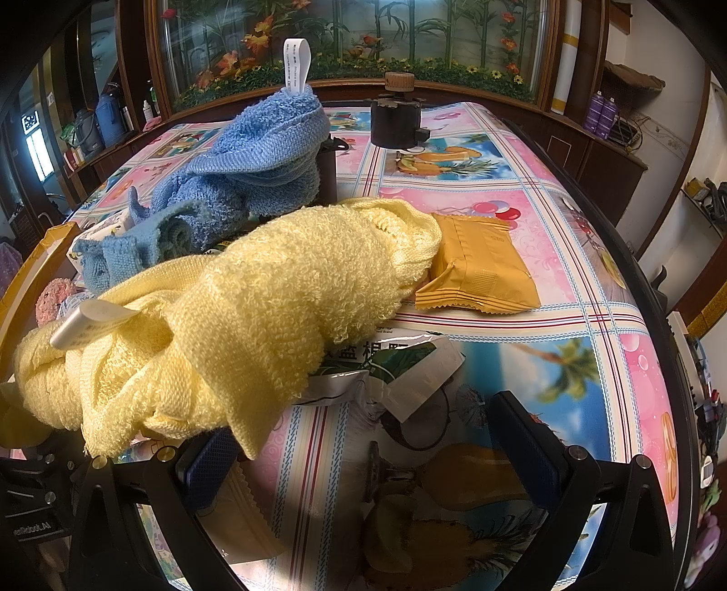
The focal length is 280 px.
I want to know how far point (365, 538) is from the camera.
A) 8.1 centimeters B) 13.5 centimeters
A) 8.1 centimeters
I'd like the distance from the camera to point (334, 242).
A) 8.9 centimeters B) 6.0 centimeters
A) 8.9 centimeters
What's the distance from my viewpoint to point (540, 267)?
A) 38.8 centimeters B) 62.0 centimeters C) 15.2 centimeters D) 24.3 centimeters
C) 15.2 centimeters
